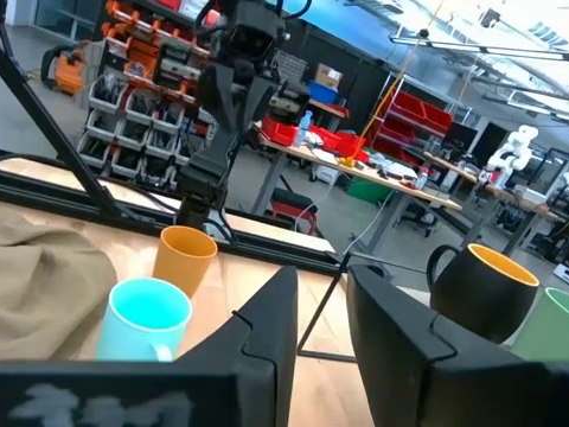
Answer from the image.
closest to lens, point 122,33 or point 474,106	point 122,33
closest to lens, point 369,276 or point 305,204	point 369,276
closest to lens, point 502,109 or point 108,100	point 108,100
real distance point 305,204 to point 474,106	3.80 m
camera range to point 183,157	2.23 m
